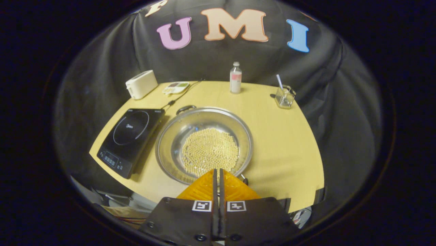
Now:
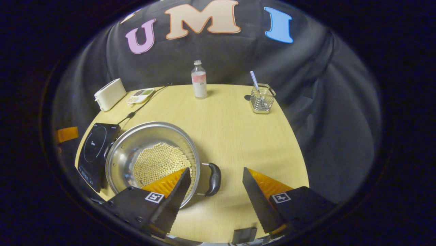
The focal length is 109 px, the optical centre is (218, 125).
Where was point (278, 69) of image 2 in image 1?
[296, 73]
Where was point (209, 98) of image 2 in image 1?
[242, 94]
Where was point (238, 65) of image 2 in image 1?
[265, 68]
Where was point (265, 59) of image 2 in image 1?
[286, 65]
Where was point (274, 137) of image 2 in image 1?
[296, 127]
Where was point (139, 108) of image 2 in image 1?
[178, 98]
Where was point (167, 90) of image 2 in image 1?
[202, 84]
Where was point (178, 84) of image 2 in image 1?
[211, 80]
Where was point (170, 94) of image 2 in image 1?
[205, 88]
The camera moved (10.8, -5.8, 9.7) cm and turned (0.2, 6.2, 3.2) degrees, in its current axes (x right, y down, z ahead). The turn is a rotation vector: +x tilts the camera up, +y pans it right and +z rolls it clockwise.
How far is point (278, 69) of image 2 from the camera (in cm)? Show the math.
In image 1: (296, 73)
Lens distortion: too large to triangulate
Depth: about 49.7 cm
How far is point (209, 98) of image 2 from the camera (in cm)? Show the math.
In image 1: (242, 94)
Lens distortion: too large to triangulate
Depth: about 52.3 cm
